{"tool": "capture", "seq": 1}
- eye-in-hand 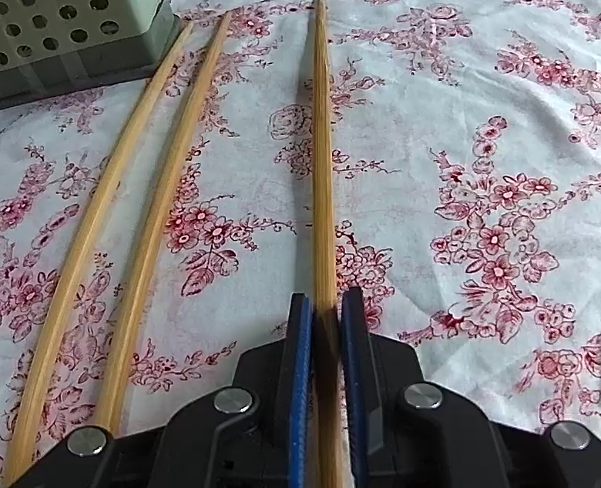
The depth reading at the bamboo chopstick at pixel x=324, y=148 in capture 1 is seventeen centimetres.
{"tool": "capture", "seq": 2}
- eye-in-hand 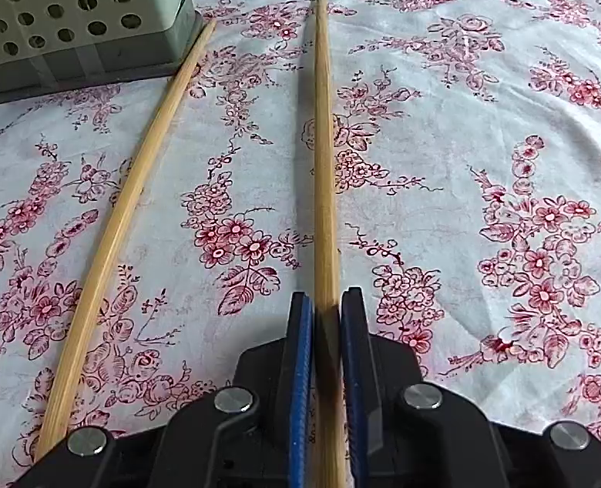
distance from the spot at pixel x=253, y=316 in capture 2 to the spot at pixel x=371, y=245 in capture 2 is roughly four centimetres
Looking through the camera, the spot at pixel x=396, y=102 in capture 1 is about eighteen centimetres away.
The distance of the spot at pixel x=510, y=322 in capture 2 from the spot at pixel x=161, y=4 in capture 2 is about nineteen centimetres.
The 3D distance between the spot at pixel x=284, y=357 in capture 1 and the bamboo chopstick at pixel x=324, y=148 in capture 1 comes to nine centimetres.
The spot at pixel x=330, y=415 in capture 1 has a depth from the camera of eleven centimetres.
